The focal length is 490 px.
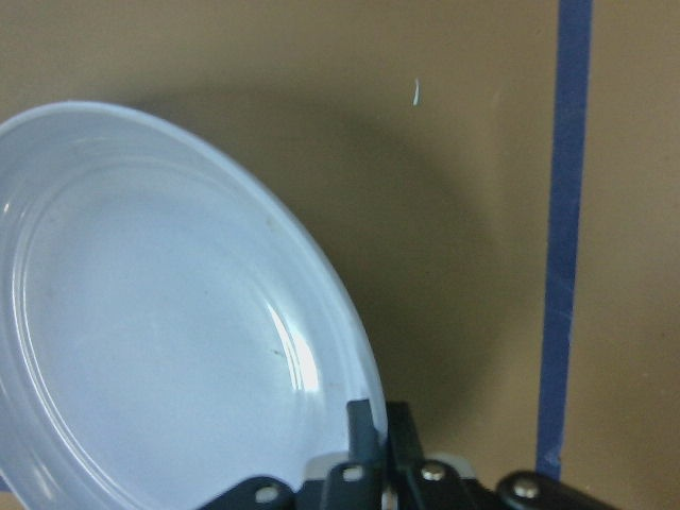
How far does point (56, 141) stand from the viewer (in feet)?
0.572

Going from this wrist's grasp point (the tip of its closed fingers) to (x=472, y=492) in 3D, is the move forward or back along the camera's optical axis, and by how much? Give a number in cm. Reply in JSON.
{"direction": "back", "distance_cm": 5.0}

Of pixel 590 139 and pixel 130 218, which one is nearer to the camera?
pixel 590 139

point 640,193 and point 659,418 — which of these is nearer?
point 640,193

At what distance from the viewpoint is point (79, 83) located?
18.7cm

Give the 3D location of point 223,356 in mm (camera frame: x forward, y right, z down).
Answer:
(199, -48, 41)

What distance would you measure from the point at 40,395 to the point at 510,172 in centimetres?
22.0

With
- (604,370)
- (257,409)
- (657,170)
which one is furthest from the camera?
(257,409)

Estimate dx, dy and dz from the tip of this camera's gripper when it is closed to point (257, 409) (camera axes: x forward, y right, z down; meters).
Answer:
(0.042, -0.046, 0.005)

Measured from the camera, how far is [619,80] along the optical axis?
154mm

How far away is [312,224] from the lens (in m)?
0.185

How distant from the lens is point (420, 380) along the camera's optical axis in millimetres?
196

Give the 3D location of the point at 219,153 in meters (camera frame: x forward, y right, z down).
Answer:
(0.172, -0.043, -0.035)

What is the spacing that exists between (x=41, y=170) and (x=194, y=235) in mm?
60

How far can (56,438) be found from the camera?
8.86 inches

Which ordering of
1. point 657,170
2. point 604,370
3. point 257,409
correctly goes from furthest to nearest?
1. point 257,409
2. point 604,370
3. point 657,170

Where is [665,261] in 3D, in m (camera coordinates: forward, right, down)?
(0.167, 0.110, 0.002)

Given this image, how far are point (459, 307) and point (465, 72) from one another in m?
0.082

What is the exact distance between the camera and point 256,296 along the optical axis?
18.8 centimetres

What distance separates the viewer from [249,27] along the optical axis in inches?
6.69

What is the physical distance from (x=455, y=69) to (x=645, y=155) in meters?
0.067

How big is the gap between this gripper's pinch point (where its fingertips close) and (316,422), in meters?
0.043

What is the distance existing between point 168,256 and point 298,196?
56 mm

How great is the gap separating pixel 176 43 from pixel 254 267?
0.278ft

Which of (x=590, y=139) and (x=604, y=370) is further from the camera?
(x=604, y=370)

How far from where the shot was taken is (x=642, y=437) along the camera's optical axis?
0.186 meters

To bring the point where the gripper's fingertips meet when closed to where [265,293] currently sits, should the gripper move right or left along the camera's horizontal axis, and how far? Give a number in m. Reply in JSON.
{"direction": "left", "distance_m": 0.041}
